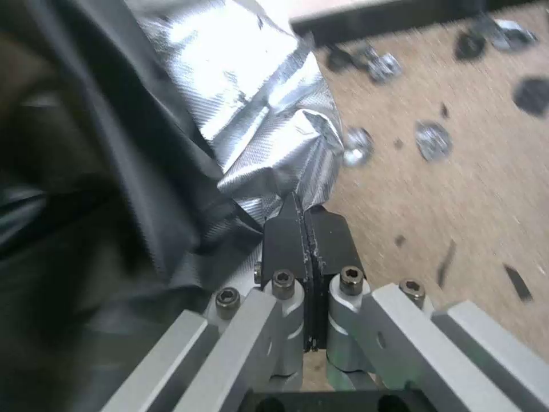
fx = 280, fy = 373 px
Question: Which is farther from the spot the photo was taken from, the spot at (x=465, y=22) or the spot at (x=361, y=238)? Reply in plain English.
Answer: It's the spot at (x=465, y=22).

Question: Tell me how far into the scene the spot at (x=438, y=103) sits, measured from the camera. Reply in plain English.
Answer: About 46.0 cm from the camera.

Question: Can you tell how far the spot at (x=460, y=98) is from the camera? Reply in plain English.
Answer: 45.6 cm.

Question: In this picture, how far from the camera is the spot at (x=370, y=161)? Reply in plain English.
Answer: That's 44.4 cm.

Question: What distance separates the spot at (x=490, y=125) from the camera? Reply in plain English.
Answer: It's 42.9 cm away.

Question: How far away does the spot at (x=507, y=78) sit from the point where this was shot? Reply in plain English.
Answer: About 45.5 cm from the camera.

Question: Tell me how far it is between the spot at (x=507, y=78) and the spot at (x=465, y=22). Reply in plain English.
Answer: About 11.5 cm apart.

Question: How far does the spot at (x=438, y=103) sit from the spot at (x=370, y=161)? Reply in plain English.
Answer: 14.3 cm or so.

